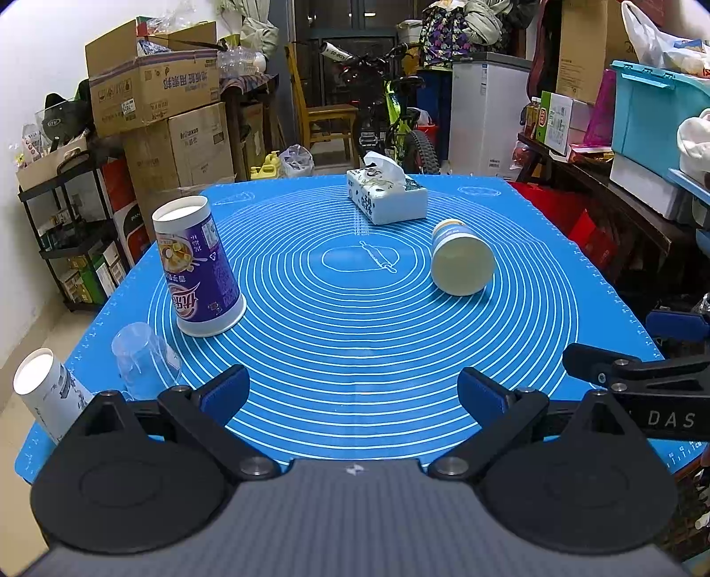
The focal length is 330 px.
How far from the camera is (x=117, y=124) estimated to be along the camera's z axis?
29.25 inches

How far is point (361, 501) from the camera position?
0.050 metres

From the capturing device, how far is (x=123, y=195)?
96.2cm

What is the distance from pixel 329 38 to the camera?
2335 mm

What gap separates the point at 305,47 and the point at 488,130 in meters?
1.802

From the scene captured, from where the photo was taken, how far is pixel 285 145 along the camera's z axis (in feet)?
6.577

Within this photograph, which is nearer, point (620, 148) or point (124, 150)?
point (620, 148)

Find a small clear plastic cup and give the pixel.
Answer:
(142,359)

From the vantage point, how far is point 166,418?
7.9 centimetres

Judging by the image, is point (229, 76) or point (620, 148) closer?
point (620, 148)

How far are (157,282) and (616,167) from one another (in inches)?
42.56

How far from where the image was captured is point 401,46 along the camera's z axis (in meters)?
1.286

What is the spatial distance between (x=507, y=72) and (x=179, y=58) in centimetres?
134.0

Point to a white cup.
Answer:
[46, 396]

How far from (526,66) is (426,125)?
98.5 cm

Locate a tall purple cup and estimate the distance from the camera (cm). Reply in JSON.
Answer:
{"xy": [197, 267], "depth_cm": 26.9}

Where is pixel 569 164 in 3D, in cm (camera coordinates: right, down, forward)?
(68.0, -40.4, 83.7)

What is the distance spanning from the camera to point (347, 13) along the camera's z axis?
226.1 cm

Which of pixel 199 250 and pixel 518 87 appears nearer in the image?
pixel 199 250

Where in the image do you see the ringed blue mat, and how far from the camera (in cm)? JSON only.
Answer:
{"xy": [355, 354], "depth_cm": 28.5}

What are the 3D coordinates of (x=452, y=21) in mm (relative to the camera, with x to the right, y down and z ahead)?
(606, -1696, 1501)
